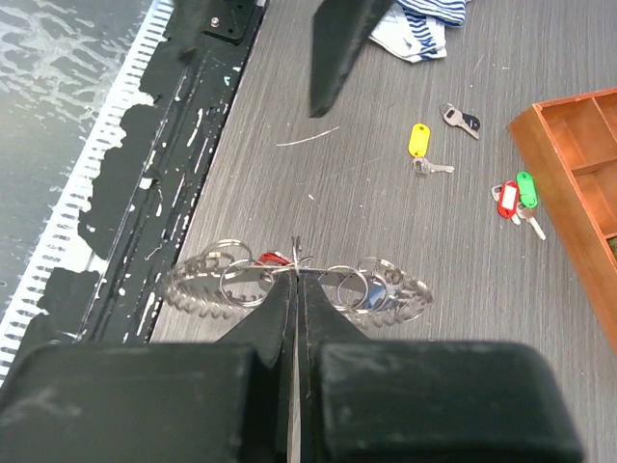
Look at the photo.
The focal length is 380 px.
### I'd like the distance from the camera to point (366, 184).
~438 millimetres

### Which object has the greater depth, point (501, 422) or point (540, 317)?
point (540, 317)

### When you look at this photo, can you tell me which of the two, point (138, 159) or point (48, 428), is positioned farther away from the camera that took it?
point (138, 159)

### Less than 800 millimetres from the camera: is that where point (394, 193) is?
yes

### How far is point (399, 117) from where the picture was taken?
~471 millimetres

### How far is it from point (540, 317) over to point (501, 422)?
~473 millimetres

